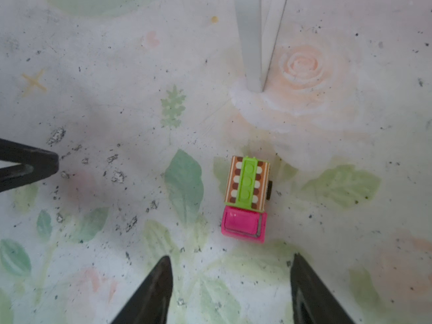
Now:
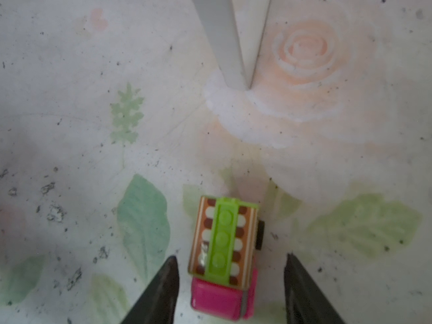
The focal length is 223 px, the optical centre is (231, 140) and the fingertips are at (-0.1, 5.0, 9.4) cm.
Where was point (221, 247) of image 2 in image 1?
[246, 186]
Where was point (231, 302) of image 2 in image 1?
[251, 221]
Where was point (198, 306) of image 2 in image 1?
[229, 226]
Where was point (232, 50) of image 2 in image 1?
[257, 63]
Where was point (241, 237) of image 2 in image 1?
[259, 180]
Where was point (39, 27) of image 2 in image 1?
[107, 43]
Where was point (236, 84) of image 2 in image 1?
[254, 87]
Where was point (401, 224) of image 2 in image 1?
[366, 185]
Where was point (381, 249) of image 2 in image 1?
[352, 202]
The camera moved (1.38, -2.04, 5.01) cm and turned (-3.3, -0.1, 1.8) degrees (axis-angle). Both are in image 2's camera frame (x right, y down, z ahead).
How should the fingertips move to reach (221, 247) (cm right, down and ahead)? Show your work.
In image 1: (246, 186)
Lens distortion: small
Without the rotation = (246, 186) rotated by (3.3, 0.1, -1.8) degrees = (247, 172)
Disparity in y = 172 − 247 = -75 px
Pixels from centre = 172 − 140 = 32 px
Depth = (focal length × move down − pixels from centre × move ahead) ÷ disparity = (223 × (-2.04) − 32 × 5.01) ÷ (-75) = (-454.92 − 160.32) ÷ (-75) = -615.24 ÷ (-75) = 8.2 cm
Right of the camera ≈ -0.4 cm
Down from the camera ≈ 3.7 cm
From the fingertips = (right, down, depth) − fingertips = (-0.4, 3.7, 8.2) − (-0.1, 5.0, 9.4) = (-0.3, -1.3, -1.2) cm
If I closed now, would that point be between the fingertips? maybe
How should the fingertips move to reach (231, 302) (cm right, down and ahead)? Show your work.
In image 1: (251, 221)
Lens distortion: small
Without the rotation = (251, 221) rotated by (3.3, 0.1, -1.8) degrees = (253, 206)
Disparity in y = 206 − 302 = -96 px
Pixels from centre = 206 − 140 = 66 px
Depth = (focal length × move down − pixels from centre × move ahead) ÷ disparity = (223 × (-2.04) − 66 × 5.01) ÷ (-96) = (-454.92 − 330.66) ÷ (-96) = -785.58 ÷ (-96) = 8.2 cm
Right of the camera ≈ 0.0 cm
Down from the camera ≈ 5.6 cm
From the fingertips = (right, down, depth) − fingertips = (0.0, 5.6, 8.2) − (-0.1, 5.0, 9.4) = (0.1, 0.6, -1.2) cm
If I closed now, would that point be between the fingertips? yes
